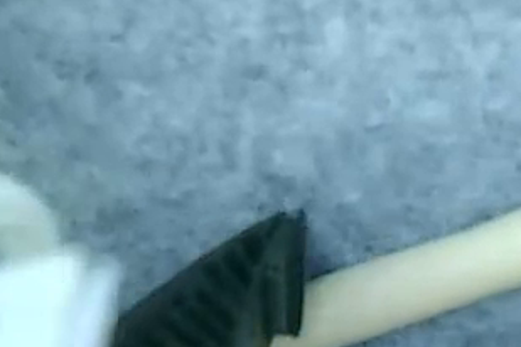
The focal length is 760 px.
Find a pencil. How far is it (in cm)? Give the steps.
Position in the image: (469, 265)
Opposite edges: (450, 235), (472, 302)
Span in the image = sqrt((472 - 450)^2 + (302 - 235)^2) = 71 px
Physical span ≈ 1.0 cm
Distance from the camera = focal length * physical span / span in the image = 760 * 1.0 / 71 = 10.7 cm
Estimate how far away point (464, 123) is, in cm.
10.8
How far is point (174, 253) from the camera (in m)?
0.119
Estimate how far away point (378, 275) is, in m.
0.114
